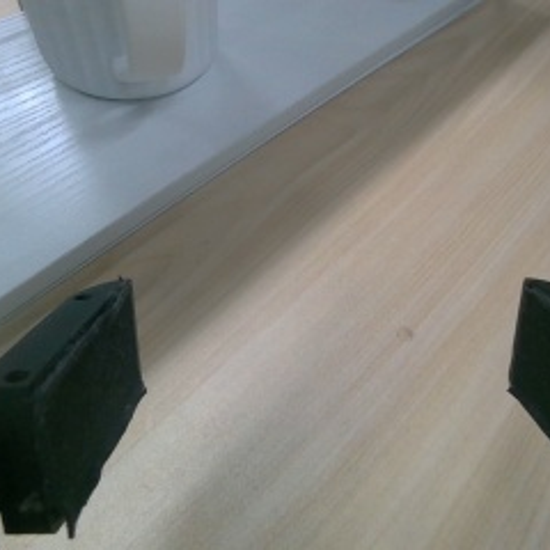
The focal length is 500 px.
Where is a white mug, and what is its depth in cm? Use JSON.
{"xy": [152, 63], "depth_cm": 17.8}
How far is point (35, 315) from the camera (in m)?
0.18
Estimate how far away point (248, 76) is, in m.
0.24
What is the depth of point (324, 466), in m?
0.15
